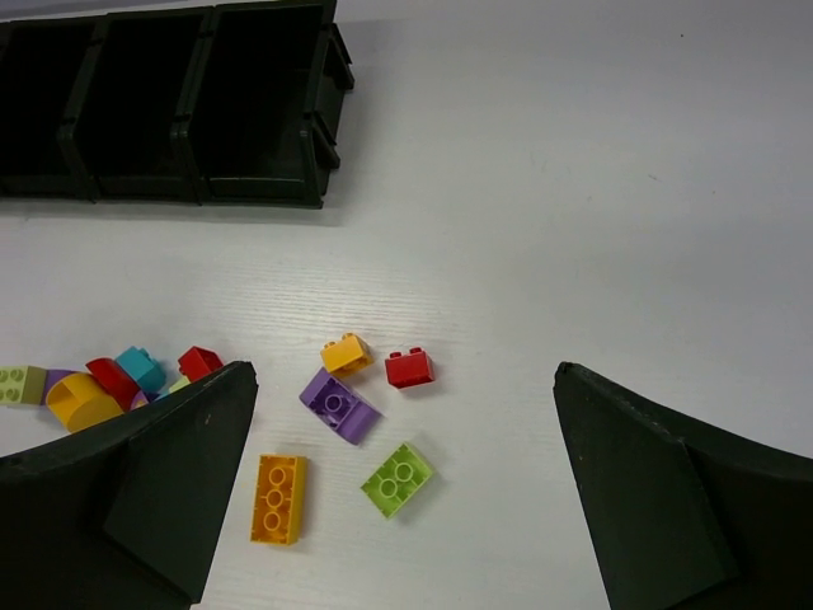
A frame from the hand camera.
Operator: Project the fingertip-to-lime green brick at <404, 473> vector onto the approach axis: how long is it?
Robot: 2.5in
Operator: How much does the wrist need to advance for the fingertips to be even with the purple brick at <348, 416>?
Robot: 4.1in
Operator: how much to nudge the hand left or right for the purple brick at <348, 416>
Robot: 1.6in left
